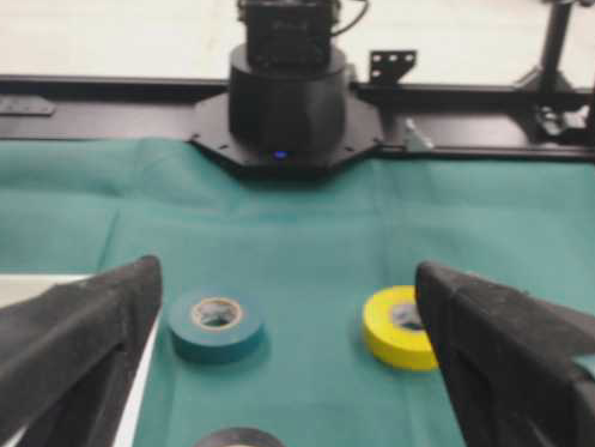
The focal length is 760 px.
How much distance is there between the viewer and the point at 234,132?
31.51 inches

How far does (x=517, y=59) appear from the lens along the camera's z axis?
11.120 ft

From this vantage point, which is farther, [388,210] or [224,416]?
[388,210]

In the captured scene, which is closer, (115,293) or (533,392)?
(533,392)

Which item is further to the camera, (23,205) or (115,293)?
(23,205)

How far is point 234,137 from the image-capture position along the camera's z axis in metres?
0.795

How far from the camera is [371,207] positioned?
0.723 metres

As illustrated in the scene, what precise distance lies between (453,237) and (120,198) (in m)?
0.314

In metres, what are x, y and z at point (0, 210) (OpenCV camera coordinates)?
(-0.274, -0.012, 0.701)

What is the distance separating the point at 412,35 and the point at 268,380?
329.9 cm

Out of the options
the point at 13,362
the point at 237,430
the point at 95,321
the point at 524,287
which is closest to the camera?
the point at 13,362

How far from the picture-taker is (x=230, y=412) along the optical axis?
1.689 feet

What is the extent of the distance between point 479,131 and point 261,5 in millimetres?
295

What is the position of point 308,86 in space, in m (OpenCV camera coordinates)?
(0.011, -0.133, 0.748)

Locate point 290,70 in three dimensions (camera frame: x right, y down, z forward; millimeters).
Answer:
(-6, -152, 762)

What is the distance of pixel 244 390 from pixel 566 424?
45.2 centimetres

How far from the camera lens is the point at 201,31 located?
3545 millimetres

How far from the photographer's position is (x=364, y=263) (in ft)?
2.145

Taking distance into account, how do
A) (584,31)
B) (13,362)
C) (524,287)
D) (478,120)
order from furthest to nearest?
(584,31), (478,120), (524,287), (13,362)

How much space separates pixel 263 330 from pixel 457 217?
0.241 m

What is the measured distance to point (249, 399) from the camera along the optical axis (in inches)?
20.69

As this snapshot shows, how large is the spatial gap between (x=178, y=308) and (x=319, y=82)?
11.38 inches

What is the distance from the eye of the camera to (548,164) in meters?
0.799
